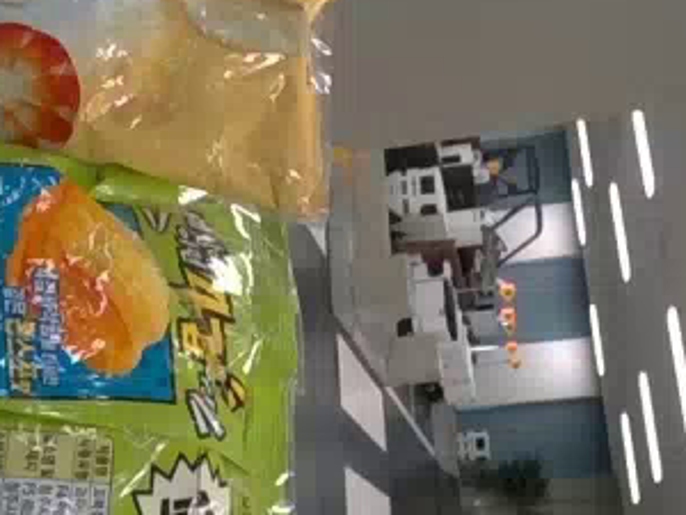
Range to point column 250, row 106, in cm? Roughly is fine.
=> The distance between the lens and point column 250, row 106 is 28cm.
Given point column 58, row 509 and point column 321, row 1, return the one farther from the camera.
=> Of point column 58, row 509 and point column 321, row 1, the one with the larger depth is point column 321, row 1.
what is distance of point column 179, row 465 to the camera
Measure in cm. Roughly is fine.
=> The range from the camera to point column 179, row 465 is 24cm.
